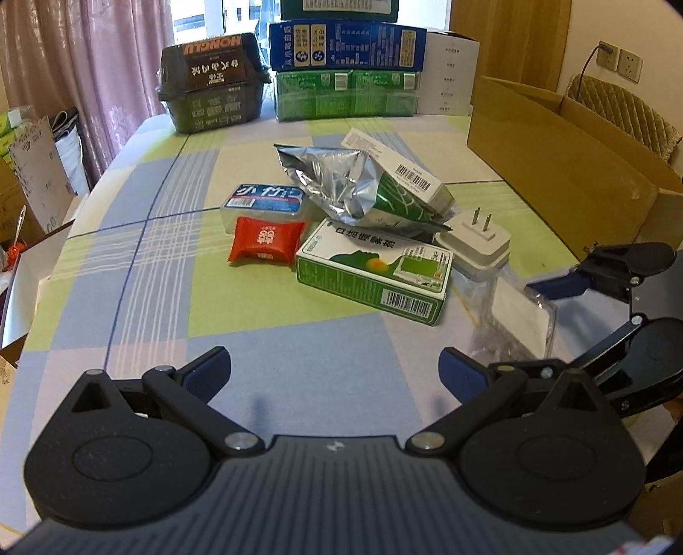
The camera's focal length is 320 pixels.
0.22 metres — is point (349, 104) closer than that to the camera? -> no
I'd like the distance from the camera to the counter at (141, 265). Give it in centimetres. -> I'd say 27.2 centimetres.
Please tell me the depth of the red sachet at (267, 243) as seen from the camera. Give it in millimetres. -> I'd say 263 millimetres.
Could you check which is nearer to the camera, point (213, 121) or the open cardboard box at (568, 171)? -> The open cardboard box at (568, 171), it seems.
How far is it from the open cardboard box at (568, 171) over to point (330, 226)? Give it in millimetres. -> About 276 millimetres, straight-line.
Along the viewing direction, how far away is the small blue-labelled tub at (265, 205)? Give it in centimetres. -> About 29.1 centimetres from the camera.
